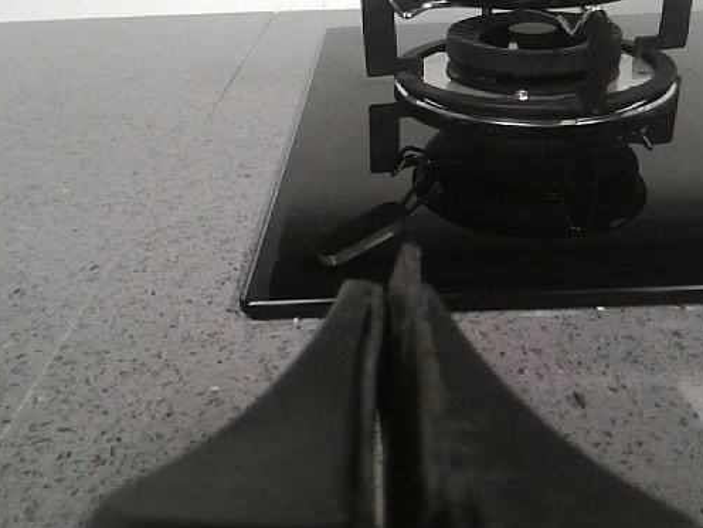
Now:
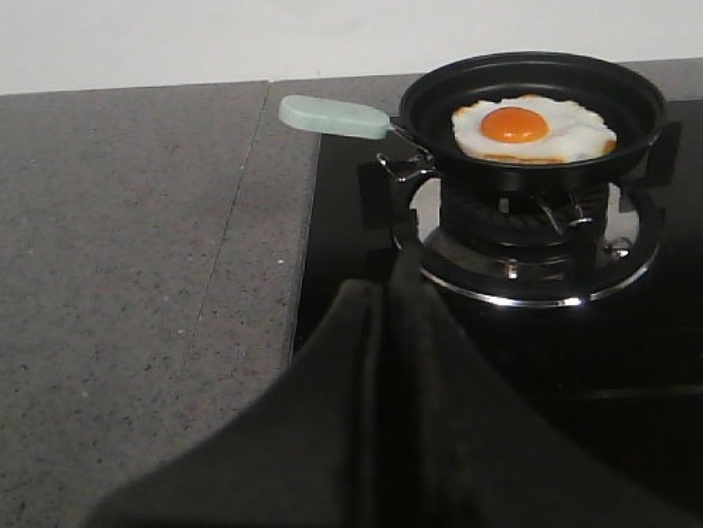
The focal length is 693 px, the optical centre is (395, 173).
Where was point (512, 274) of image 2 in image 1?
[521, 97]
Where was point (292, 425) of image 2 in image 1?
on the gripper
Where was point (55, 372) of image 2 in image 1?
[33, 177]
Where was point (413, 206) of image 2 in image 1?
[417, 65]
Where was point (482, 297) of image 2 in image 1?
[490, 118]
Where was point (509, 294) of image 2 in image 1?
[519, 113]
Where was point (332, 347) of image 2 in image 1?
on the gripper
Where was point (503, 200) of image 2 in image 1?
[512, 27]
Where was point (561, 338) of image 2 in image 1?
[575, 145]
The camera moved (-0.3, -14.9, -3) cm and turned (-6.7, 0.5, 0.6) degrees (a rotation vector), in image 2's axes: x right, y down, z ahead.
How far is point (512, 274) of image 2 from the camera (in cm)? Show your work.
Same point in image 1: (521, 97)
Lens distortion: small
Without the rotation = (521, 97) rotated by (6.7, -0.5, -0.6) degrees = (516, 12)
Disparity in y = 12 - 274 = -262 px
Pixels from centre = 12 - 173 = -161 px
Depth = (focal length × move down - pixels from centre × move ahead) / disparity = (693 × (-14.9) - (-161) × (-3)) / (-262) = (-10325.7 - 483) / (-262) = -10808.7 / (-262) = 41.3 cm
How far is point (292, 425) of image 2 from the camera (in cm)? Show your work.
Same point in image 1: it moves with the camera, so can't triangulate
Estimated depth ≈ 7.2 cm
